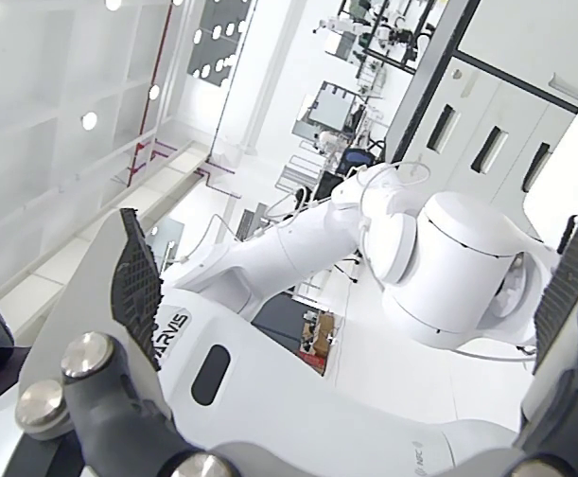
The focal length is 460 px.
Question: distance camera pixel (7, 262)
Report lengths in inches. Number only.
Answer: 200.4

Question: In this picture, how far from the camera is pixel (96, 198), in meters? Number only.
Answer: 6.027

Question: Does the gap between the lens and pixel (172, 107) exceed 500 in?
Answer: nope

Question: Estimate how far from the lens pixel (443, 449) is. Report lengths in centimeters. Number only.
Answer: 47.5

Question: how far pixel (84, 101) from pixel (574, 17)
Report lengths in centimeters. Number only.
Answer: 500.6

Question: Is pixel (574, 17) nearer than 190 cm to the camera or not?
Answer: yep

